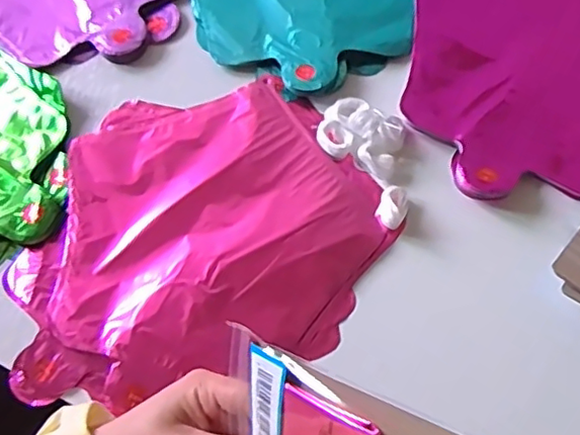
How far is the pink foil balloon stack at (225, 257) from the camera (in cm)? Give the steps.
Endpoints: (23, 252), (385, 252)
True span ≈ 26.6 cm
Apparent span = 385 − 23 = 362 px
Focal length ≈ 610 px
Depth = focal length × true span ÷ apparent span = 610 × 26.6 ÷ 362 = 44.8 cm
